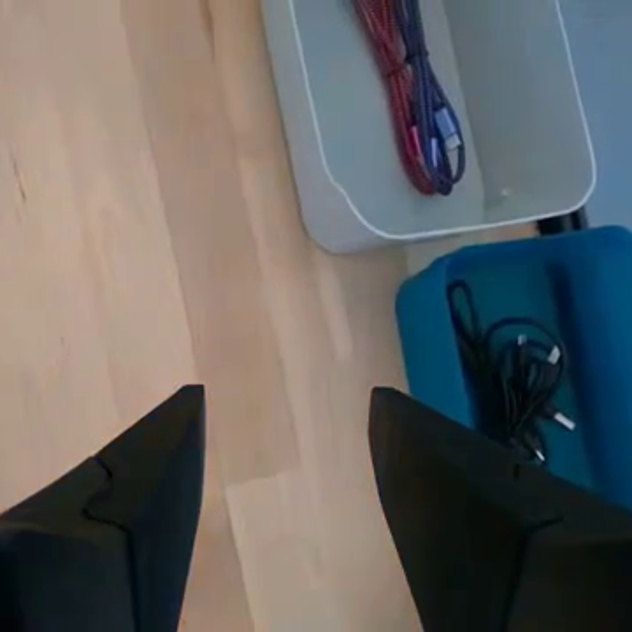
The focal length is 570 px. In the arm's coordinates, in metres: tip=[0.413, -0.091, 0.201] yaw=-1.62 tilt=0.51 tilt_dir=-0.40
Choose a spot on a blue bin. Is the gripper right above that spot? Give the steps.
Blue bin: at (610, 301)
Where the gripper would land: (184, 389)
Gap right in the picture ≈ 0.245 m
Gap up in the picture ≈ 0.053 m
Picture right, in the arm's axes = (cos(yaw), sin(yaw)) = (cos(-1.62), sin(-1.62)) = (-0.049, -0.999)
Picture up, in the arm's axes = (-sin(yaw), cos(yaw)) = (0.999, -0.049)
Move = gap right · picture right + gap up · picture up = 0.245 · (-0.049, -0.999) + 0.053 · (0.999, -0.049) = (0.041, -0.247) m
New position = tip + move = (0.413, -0.091) + (0.041, -0.247) = (0.454, -0.338) m
Length of the move = √(0.041² + (-0.247)²) = 0.250 m
Lined up (within 0.02 m)? 0.250 ≥ 0.02, so no
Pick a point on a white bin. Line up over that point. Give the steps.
White bin: at (315, 167)
Where the gripper would land: (184, 389)
Gap right in the picture ≈ 0.061 m
Gap up in the picture ≈ 0.115 m
Picture right, in the arm's axes = (cos(yaw), sin(yaw)) = (cos(-1.62), sin(-1.62)) = (-0.049, -0.999)
Picture up, in the arm's axes = (-sin(yaw), cos(yaw)) = (0.999, -0.049)
Move = gap right · picture right + gap up · picture up = 0.061 · (-0.049, -0.999) + 0.115 · (0.999, -0.049) = (0.112, -0.067) m
New position = tip + move = (0.413, -0.091) + (0.112, -0.067) = (0.525, -0.158) m
Length of the move = √(0.112² + (-0.067)²) = 0.131 m
Lined up already (within 0.02 m)? 0.131 ≥ 0.02, so no
